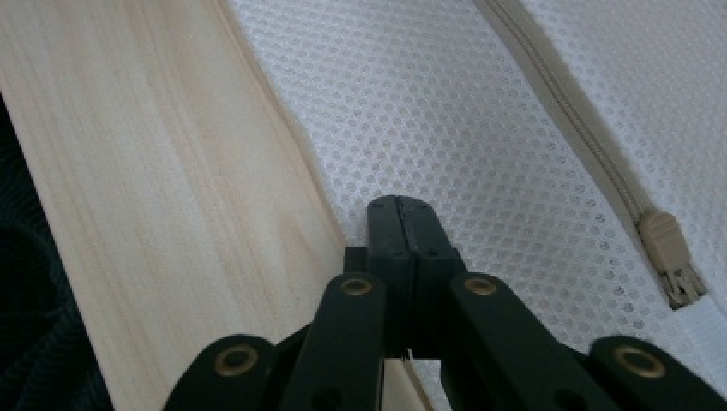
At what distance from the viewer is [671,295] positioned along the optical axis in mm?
90

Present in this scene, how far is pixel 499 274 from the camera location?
9.6cm

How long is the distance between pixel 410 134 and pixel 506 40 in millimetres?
52

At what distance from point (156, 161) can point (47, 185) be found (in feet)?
0.12

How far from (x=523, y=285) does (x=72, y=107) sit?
0.15 meters

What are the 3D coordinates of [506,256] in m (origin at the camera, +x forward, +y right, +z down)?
(0.097, 0.037, 0.013)

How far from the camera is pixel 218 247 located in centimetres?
11.3

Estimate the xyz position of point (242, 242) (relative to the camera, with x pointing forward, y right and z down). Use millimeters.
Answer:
(113, -37, 11)

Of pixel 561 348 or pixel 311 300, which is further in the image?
pixel 311 300

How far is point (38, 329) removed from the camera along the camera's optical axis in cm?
13.2

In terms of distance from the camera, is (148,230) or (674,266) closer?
(674,266)

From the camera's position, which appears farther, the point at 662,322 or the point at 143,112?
the point at 143,112

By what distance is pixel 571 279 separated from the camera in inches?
3.69

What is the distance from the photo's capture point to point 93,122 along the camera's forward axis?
0.397 feet

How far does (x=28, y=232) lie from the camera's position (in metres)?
0.13

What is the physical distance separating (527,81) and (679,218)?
0.199ft

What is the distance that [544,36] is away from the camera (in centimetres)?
12.1
